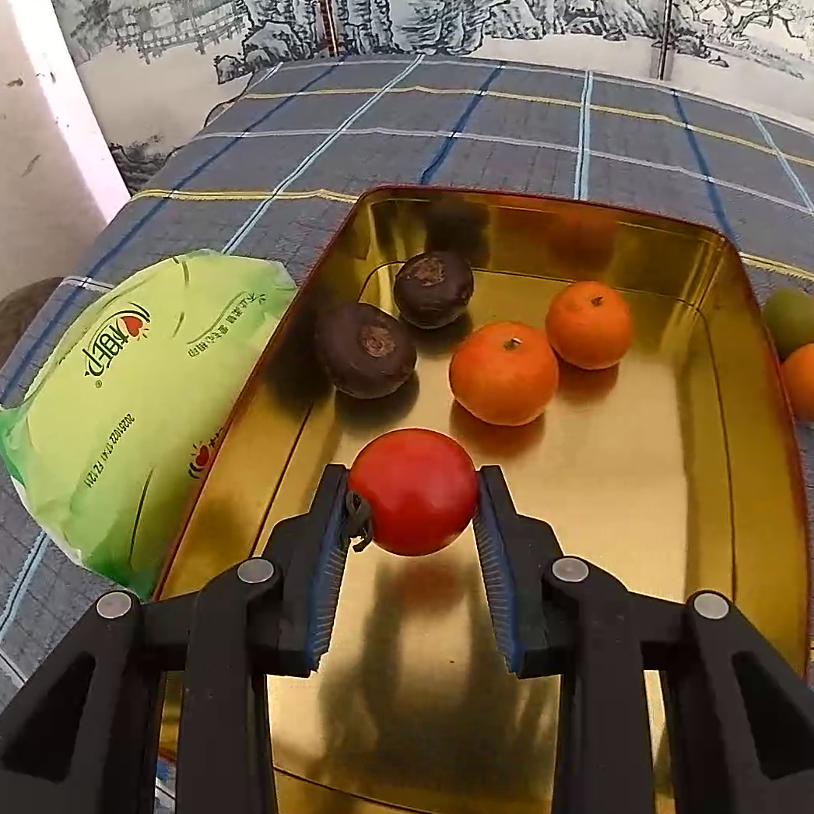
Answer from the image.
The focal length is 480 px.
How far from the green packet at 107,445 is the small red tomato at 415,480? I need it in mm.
102 millimeters
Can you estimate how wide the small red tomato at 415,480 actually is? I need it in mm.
27 millimeters
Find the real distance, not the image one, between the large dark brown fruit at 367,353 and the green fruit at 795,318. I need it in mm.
201 millimeters
